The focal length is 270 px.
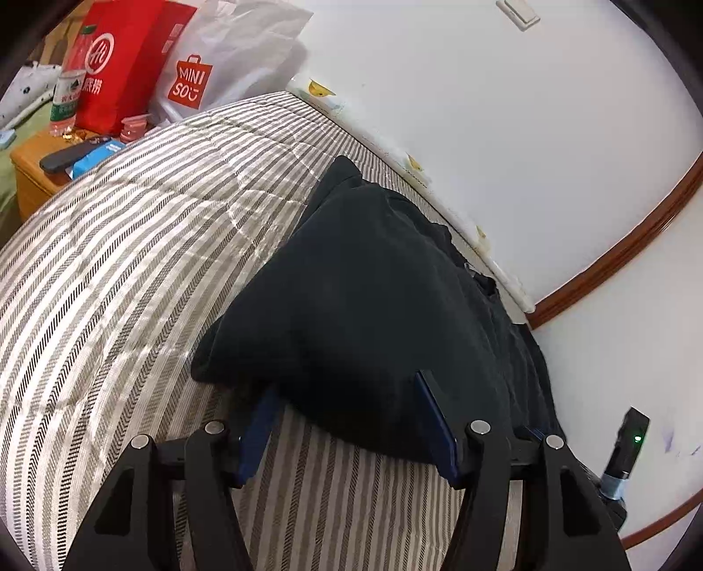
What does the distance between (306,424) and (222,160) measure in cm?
18.9

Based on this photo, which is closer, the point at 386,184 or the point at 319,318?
the point at 319,318

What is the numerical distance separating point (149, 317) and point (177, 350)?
1.8cm

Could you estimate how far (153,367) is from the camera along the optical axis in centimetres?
8.1

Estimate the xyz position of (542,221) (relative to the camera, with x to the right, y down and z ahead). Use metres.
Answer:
(0.531, -0.228, 0.572)

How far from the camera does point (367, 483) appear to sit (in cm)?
12.1

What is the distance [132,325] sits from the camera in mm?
79

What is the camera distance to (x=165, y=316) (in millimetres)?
92

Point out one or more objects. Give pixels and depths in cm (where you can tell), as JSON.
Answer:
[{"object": "bottle", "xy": [68, 88]}, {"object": "white wall", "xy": [505, 110], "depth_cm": 39.9}, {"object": "red bag", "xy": [119, 62]}, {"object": "nightstand", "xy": [31, 176]}, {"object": "white bag", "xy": [229, 57]}]

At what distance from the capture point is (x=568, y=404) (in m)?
0.565

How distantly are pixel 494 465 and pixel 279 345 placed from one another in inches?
3.35

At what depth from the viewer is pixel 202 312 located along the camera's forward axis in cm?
10.6

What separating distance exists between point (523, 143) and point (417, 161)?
0.272m

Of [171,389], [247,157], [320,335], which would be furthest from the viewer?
[247,157]

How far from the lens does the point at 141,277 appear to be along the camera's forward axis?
9.1cm

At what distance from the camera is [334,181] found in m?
0.240

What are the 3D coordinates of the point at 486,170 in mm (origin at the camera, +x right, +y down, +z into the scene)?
(320, -310, 510)

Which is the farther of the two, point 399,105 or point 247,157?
point 399,105
